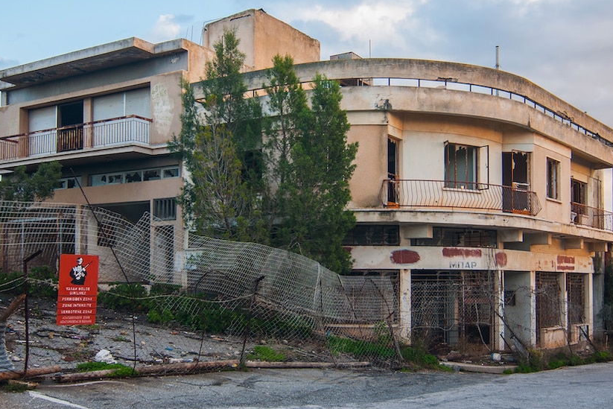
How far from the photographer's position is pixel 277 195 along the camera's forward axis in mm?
16297

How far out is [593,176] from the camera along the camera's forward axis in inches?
1028

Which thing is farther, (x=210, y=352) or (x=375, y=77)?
(x=375, y=77)

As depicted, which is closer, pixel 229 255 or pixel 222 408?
pixel 222 408

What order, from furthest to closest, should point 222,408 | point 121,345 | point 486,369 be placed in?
point 486,369, point 121,345, point 222,408

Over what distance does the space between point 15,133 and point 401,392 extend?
18230mm

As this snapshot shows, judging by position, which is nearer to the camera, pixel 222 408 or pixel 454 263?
pixel 222 408

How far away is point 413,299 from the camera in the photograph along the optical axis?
57.2ft

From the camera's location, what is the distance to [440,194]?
18169 mm

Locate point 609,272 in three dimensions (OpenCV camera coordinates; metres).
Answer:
(11.48, 2.57, 25.82)

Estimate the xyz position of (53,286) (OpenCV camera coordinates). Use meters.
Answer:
(-6.12, 1.98, 16.96)

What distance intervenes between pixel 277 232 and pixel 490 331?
21.5ft

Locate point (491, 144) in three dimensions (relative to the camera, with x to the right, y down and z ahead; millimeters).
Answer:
(5281, -1697, 19487)

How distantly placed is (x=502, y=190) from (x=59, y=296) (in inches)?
516

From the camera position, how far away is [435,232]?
1887cm

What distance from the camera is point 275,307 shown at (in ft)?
45.2

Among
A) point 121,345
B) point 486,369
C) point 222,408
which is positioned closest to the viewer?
point 222,408

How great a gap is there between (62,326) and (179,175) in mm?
7225

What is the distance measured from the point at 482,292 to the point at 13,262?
11.2 m

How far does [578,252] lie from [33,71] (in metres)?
19.6

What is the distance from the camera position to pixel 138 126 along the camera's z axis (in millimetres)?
21021

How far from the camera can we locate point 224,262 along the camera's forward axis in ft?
44.8

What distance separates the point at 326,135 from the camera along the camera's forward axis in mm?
16212
